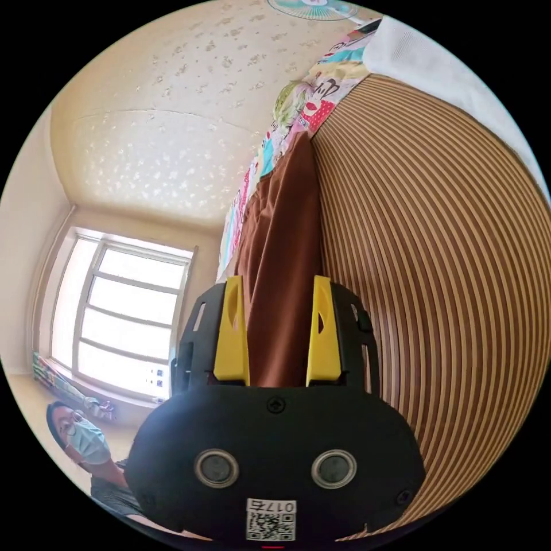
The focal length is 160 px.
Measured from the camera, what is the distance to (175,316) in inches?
58.34

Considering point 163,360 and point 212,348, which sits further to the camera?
point 163,360

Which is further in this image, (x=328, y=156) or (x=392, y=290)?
(x=328, y=156)

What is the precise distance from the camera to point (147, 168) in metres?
0.901

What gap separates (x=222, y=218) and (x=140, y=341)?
1548 millimetres

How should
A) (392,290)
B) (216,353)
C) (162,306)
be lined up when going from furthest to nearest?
(162,306) → (392,290) → (216,353)

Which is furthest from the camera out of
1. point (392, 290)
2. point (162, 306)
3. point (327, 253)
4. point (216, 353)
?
point (162, 306)

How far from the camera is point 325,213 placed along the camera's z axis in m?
0.211

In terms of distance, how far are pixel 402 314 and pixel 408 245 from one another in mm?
57

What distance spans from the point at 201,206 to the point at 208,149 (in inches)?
24.20

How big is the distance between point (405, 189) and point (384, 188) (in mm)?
25

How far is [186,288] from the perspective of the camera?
4.952 ft

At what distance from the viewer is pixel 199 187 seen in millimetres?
1173

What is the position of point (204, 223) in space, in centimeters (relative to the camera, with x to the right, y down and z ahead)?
(-77.4, -63.6, 162.6)

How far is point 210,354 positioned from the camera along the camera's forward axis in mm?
66

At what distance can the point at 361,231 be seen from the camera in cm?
15.2

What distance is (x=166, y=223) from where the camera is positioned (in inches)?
62.06

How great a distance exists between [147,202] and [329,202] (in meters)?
1.889

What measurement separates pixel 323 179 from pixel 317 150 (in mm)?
104

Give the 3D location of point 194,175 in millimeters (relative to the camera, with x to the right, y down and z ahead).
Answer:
(-646, -859, 1062)

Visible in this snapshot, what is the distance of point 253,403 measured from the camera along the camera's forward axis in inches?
1.73

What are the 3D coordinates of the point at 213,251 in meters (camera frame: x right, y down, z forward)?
(-0.679, -0.338, 1.732)
